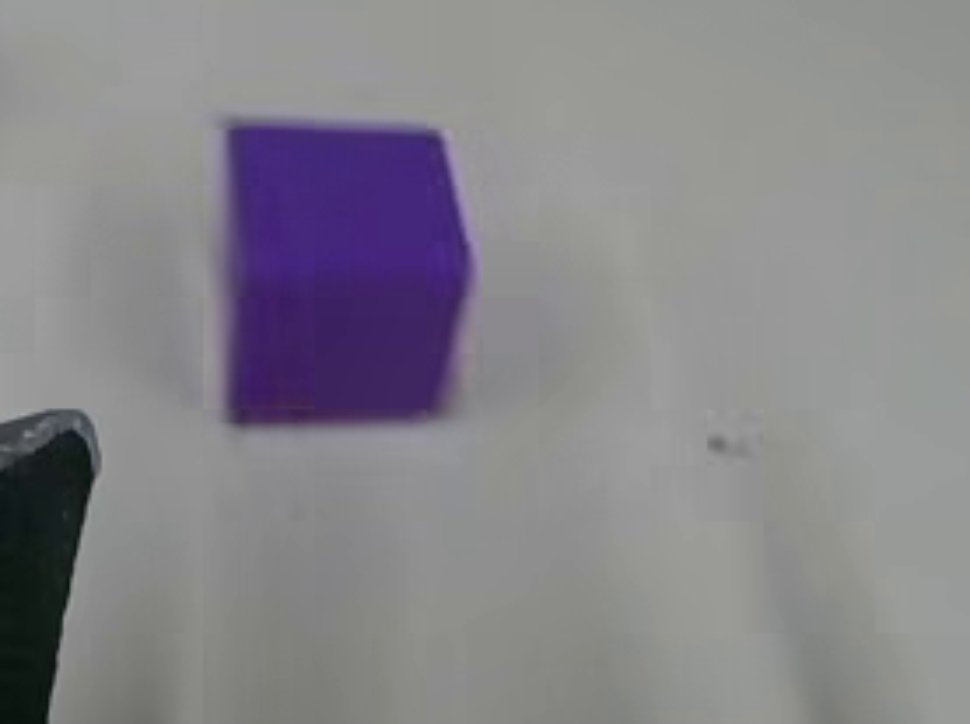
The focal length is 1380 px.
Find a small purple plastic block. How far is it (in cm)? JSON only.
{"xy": [351, 264], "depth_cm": 15.8}
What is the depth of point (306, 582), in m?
0.16
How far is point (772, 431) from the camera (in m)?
0.18
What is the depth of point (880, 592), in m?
0.16
